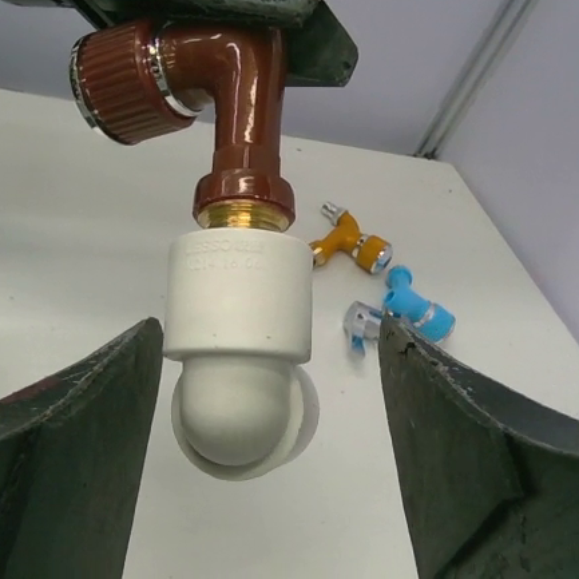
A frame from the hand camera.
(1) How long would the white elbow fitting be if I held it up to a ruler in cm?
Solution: 6.0
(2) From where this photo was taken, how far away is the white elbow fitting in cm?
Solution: 11.7
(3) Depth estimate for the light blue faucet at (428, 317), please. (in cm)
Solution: 52.3
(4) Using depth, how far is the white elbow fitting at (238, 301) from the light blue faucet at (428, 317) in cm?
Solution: 43.7
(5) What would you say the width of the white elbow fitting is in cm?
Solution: 3.3
